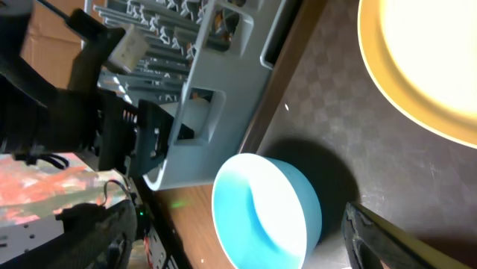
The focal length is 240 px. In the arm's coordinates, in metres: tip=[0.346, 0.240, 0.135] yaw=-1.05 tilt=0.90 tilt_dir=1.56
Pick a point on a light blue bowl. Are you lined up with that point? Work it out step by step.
Light blue bowl: pixel (265, 204)
Spot straight below the gripper: (368, 175)
Gap right in the image: about -0.105 m
Gap up in the image: about -0.047 m
Image right, in the arm's axes = (cos(yaw), sin(yaw)) = (cos(-1.05), sin(-1.05)) = (0.498, -0.867)
Image up, in the arm's axes = (-sin(yaw), cos(yaw)) = (0.867, 0.498)
Move = gap right * image right + gap up * image up = -0.105 * (0.498, -0.867) + (-0.047) * (0.867, 0.498) = (-0.093, 0.068) m
Target = tip + move = (0.346, 0.240) + (-0.093, 0.068) = (0.253, 0.308) m
Distance to move = sqrt((-0.093)^2 + 0.068^2) = 0.115 m
Lined up (within 0.02 m)? 0.115 >= 0.02, so no
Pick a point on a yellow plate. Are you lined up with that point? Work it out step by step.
Yellow plate: pixel (418, 33)
Spot straight below the gripper: (368, 175)
Gap right in the image: about 0.031 m
Gap up in the image: about 0.104 m
Image right, in the arm's axes = (cos(yaw), sin(yaw)) = (cos(-1.05), sin(-1.05)) = (0.498, -0.867)
Image up, in the arm's axes = (-sin(yaw), cos(yaw)) = (0.867, 0.498)
Move = gap right * image right + gap up * image up = 0.031 * (0.498, -0.867) + 0.104 * (0.867, 0.498) = (0.106, 0.025) m
Target = tip + move = (0.346, 0.240) + (0.106, 0.025) = (0.452, 0.265) m
Distance to move = sqrt(0.106^2 + 0.025^2) = 0.109 m
Lined up (within 0.02 m)? 0.109 >= 0.02, so no
